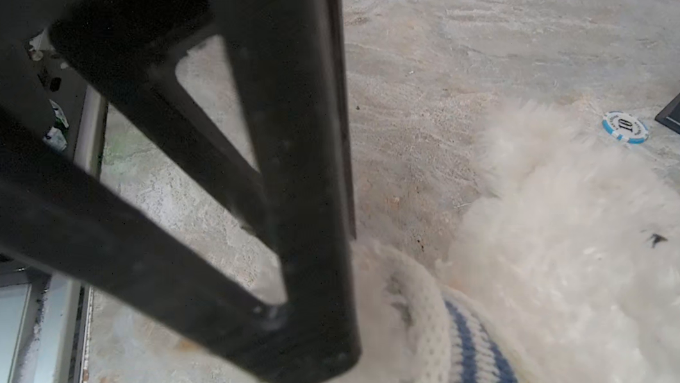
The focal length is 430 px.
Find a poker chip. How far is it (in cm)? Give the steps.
Position in the image: (620, 124)
Opposite edges: (605, 117), (646, 138)
Size in the image = √((646 - 605)² + (138 - 117)²) = 46 px
Real size ≈ 3.9 cm
Depth = focal length × real size / size in the image = 430 × 3.9 / 46 = 36.5 cm
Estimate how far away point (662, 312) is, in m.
0.134
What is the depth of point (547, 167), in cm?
17.0
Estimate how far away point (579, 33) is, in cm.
49.4
